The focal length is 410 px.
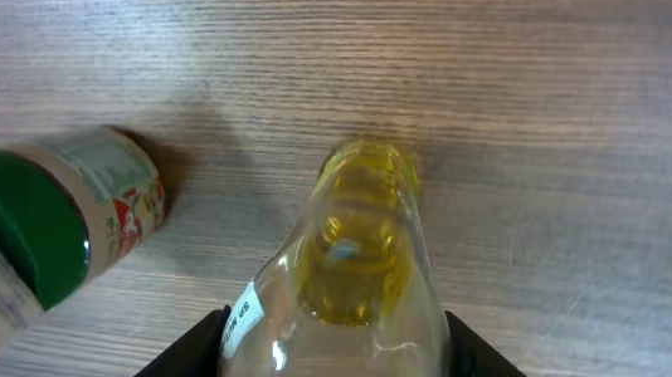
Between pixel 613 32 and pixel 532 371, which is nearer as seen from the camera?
pixel 613 32

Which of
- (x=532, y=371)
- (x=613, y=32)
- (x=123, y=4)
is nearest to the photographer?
(x=613, y=32)

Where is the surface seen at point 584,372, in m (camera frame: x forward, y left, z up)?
(0.212, -0.128, -0.095)

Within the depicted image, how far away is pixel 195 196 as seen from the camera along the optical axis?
0.689 feet

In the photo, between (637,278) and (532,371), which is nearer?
(637,278)

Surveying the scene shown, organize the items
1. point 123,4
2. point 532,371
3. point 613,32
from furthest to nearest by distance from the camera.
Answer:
point 532,371
point 123,4
point 613,32

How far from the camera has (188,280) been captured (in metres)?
0.226

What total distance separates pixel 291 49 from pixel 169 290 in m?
0.149

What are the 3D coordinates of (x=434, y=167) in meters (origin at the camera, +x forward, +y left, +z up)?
(0.190, -0.046, 0.010)

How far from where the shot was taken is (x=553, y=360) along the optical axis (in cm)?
21.2

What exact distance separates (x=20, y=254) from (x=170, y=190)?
0.085 m

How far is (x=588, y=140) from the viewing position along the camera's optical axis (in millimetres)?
177

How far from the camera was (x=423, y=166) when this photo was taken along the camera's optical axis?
0.190 metres

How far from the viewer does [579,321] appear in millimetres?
203

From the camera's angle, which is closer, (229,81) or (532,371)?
(229,81)

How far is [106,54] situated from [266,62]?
80mm

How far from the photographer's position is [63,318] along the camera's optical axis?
24.7 cm

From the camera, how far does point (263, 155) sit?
0.651 ft

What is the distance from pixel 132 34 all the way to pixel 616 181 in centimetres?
23.1

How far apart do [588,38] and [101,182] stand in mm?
208

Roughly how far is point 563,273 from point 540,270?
0.011 meters

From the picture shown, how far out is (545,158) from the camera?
0.182 meters

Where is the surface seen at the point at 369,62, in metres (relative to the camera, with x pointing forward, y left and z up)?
(0.179, -0.015, 0.056)
